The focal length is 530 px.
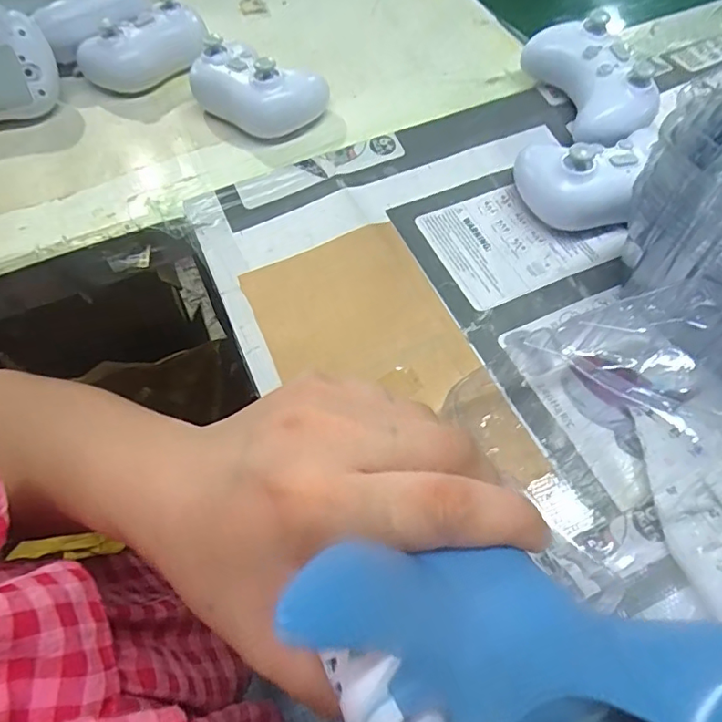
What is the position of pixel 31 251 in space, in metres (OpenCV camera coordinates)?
(-0.225, -0.075, 0.362)

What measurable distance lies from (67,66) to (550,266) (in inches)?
17.90

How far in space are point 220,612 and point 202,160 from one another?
13.79 inches

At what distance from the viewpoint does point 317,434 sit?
14.7 cm

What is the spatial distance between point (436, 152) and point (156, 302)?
943 mm

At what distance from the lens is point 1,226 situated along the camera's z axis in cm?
37.3

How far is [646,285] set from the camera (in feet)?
1.043

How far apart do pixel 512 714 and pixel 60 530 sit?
224 millimetres

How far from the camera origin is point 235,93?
0.412 metres

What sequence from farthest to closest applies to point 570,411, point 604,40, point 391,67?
1. point 391,67
2. point 604,40
3. point 570,411

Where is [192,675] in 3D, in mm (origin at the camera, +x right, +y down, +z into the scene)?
(-76, 143, 241)

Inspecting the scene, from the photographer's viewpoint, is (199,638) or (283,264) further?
(283,264)

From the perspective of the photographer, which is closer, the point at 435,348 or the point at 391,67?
the point at 435,348

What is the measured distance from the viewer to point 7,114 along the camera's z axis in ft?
1.423

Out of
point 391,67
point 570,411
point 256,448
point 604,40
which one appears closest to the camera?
point 256,448

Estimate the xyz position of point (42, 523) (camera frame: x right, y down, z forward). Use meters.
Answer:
(-0.145, 0.074, 0.242)

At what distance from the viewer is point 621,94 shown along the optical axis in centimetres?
38.8

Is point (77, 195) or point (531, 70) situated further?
point (531, 70)

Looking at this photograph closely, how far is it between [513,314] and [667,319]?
8.8 centimetres

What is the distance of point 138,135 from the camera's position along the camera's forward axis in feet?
1.428

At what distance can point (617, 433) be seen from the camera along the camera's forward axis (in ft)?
0.948

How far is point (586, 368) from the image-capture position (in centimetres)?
31.0

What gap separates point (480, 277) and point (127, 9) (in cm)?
38.8
